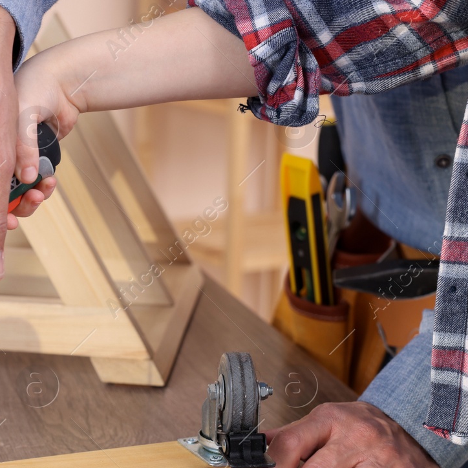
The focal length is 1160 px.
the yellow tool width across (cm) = 3.4
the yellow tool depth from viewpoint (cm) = 105.0
